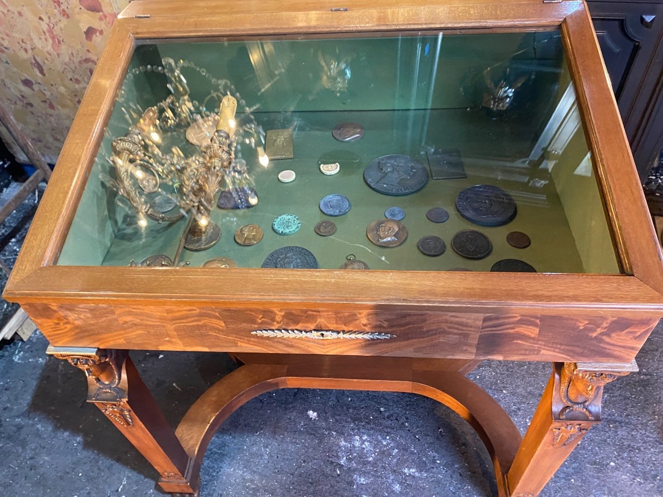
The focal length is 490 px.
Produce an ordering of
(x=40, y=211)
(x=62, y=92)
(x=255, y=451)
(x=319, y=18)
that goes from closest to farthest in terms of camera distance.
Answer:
(x=40, y=211) < (x=319, y=18) < (x=255, y=451) < (x=62, y=92)

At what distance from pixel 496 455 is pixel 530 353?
2.23 ft

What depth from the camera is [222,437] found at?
1.69 meters

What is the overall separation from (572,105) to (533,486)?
996mm

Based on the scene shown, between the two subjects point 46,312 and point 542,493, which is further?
point 542,493

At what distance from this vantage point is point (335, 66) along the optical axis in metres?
1.40

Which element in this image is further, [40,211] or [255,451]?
[255,451]

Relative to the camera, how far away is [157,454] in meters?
1.35

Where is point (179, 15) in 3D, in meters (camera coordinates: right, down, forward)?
(-0.43, -0.65, 1.38)

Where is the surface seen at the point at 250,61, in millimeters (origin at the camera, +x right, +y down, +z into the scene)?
(-230, -529, 1399)

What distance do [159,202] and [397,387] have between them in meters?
0.93

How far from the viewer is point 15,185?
2.39 m

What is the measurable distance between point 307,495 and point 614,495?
36.5 inches

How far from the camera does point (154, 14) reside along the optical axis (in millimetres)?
1389

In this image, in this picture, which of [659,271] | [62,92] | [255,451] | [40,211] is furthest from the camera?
[62,92]

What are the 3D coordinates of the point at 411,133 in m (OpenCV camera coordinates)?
(0.22, -0.31, 1.34)

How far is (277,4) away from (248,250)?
0.74 m

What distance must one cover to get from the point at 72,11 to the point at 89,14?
64 millimetres

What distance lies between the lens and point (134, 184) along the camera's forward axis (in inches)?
49.4

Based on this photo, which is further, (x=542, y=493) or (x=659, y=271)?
(x=542, y=493)

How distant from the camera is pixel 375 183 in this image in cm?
123

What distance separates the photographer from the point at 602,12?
1456 millimetres

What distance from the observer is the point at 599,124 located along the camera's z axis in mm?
999
